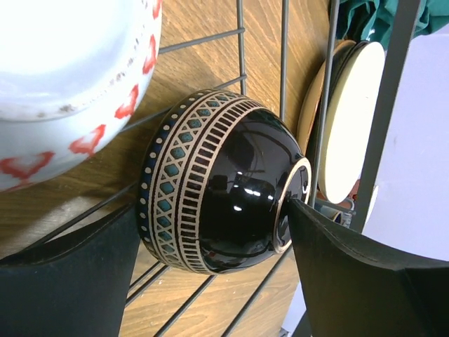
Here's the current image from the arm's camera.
Q1. gripper aperture needed for the bowl near (225, 166) (centimeters)?
A1. 6.9

Q2. From this vantage point, how far off is the rack near (404, 21) (centimeters)?
A2. 13.1

Q3. What's the distance between the bowl near (225, 166) and the rack near (404, 21) (centimeters)?
A3. 11.2

Q4. the depth at the bowl near (225, 166) (centimeters)?
A4. 11.5

